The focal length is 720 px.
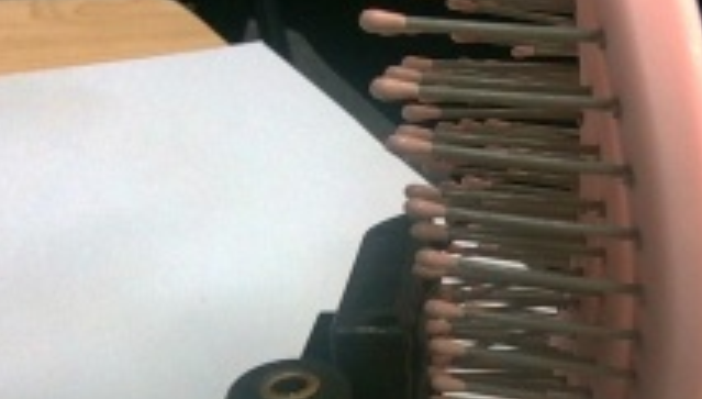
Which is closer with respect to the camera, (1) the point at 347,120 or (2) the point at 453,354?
(2) the point at 453,354

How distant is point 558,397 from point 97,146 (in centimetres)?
34.8

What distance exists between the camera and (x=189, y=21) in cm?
55.4

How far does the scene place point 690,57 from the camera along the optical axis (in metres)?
0.061

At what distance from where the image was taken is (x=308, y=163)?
1.440ft

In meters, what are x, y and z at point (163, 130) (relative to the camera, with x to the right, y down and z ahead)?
(-0.100, -0.037, 0.415)

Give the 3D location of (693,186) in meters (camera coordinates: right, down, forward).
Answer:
(0.031, -0.001, 0.061)

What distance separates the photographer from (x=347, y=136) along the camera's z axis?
475 millimetres

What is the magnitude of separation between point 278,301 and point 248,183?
0.280 feet

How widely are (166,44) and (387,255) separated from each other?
0.450m

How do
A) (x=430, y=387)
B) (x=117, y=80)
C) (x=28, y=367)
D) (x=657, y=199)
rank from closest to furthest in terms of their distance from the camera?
1. (x=657, y=199)
2. (x=430, y=387)
3. (x=28, y=367)
4. (x=117, y=80)

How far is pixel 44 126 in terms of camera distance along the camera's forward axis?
0.385 meters

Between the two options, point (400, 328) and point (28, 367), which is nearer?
point (400, 328)

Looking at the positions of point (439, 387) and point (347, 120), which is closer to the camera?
point (439, 387)

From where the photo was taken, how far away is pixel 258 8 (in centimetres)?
145.3

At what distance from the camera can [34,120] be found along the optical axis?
385 millimetres

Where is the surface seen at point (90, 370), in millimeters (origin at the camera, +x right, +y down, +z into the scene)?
(-97, 66, 286)

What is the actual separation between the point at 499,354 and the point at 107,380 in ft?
0.786

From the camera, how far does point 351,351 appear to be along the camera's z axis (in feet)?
0.259

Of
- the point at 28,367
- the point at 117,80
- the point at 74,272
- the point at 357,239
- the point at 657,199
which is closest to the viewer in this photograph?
the point at 657,199

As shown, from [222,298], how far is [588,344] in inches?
10.93

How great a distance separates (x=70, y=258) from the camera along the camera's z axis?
325 millimetres

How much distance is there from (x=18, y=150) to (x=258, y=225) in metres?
0.115
